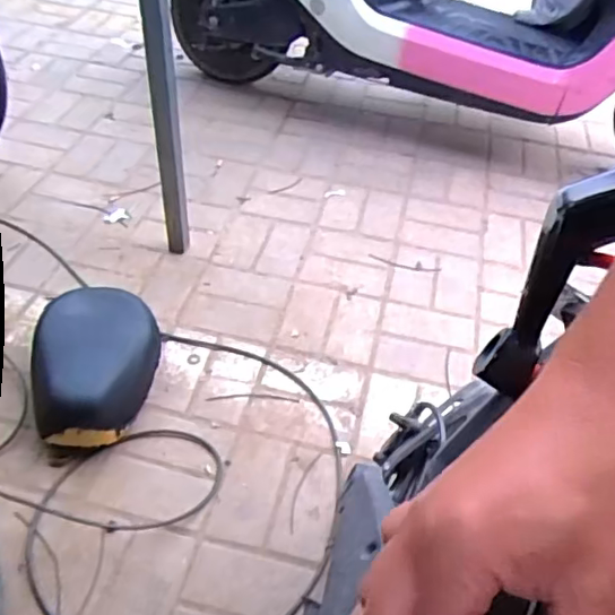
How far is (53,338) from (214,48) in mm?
1104

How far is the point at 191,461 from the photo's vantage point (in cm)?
103.7

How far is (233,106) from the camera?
1.839 meters

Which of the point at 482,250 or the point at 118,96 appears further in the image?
the point at 118,96

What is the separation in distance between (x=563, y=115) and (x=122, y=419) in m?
1.276

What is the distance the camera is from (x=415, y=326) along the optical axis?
4.244ft

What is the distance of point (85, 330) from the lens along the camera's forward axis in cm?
106.8

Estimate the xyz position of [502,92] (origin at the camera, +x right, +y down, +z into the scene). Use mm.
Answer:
(487, -538, 1569)

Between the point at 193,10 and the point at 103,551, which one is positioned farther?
the point at 193,10

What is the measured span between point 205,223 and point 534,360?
3.859 ft

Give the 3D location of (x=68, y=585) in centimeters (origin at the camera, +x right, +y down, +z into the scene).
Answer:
(-33.6, 39.0, 88.3)

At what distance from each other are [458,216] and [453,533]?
1432 millimetres

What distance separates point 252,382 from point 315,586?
0.382 metres

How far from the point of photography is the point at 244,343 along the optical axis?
47.98 inches

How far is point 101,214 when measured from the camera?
1445 mm

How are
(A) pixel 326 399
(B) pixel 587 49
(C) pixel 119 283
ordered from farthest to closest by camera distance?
(B) pixel 587 49
(C) pixel 119 283
(A) pixel 326 399

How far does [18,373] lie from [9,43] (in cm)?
135.2

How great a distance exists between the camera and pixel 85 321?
3.549 feet

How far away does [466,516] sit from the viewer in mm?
200

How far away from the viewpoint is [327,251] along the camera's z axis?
1.438 meters

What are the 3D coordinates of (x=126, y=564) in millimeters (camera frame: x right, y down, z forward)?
(-263, 373, 911)

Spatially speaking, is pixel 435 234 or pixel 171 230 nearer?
pixel 171 230

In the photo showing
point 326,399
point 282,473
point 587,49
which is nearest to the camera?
point 282,473
